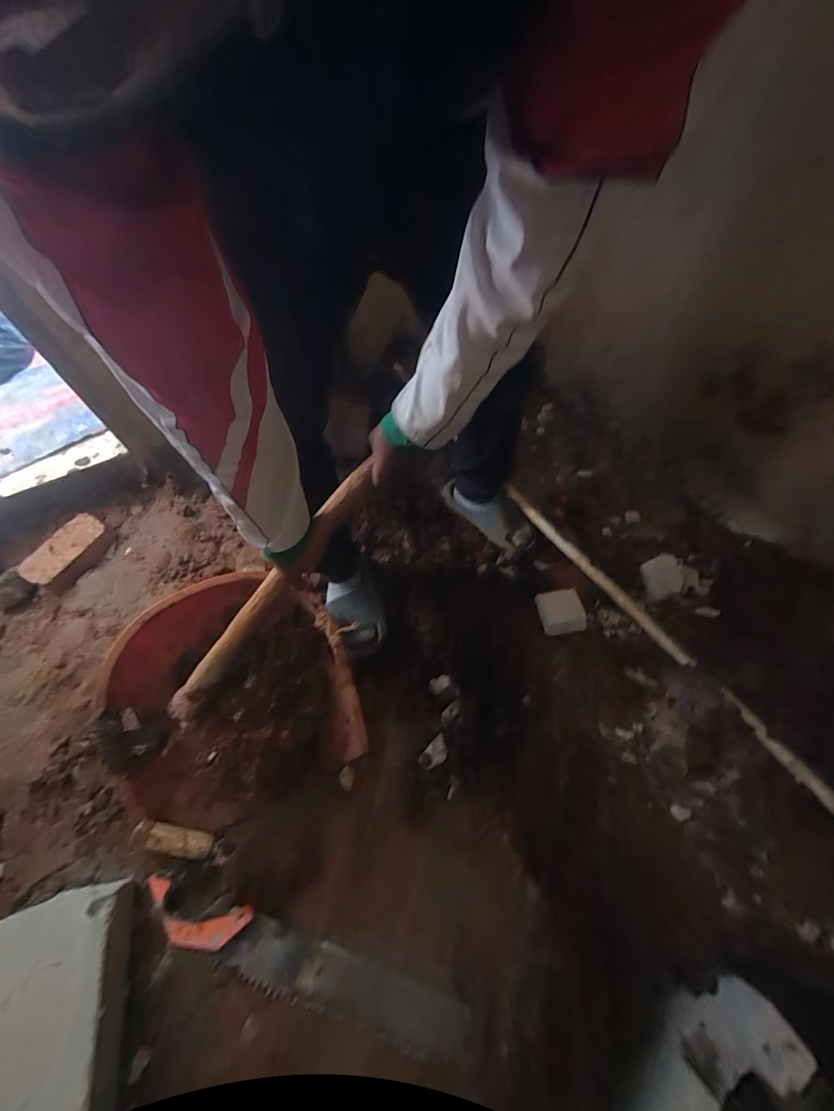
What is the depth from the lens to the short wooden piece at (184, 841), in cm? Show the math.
Edge pixels: (145, 833), (214, 847)
True size across the line of sight: about 11.0 cm
Size in pixels = sqrt((214 - 145)^2 + (847 - 833)^2) = 70 px
Focal length: about 370 px
Distance from the camera = focal length * true size / size in pixels = 370 * 11.0 / 70 = 58.1 cm
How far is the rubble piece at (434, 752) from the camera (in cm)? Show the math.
Edge pixels: (444, 737), (421, 766)
True size across the line of sight: about 6.9 cm
Size in pixels = sqrt((444 - 421)^2 + (766 - 737)^2) = 37 px
Distance from the camera = focal length * true size / size in pixels = 370 * 6.9 / 37 = 69.0 cm
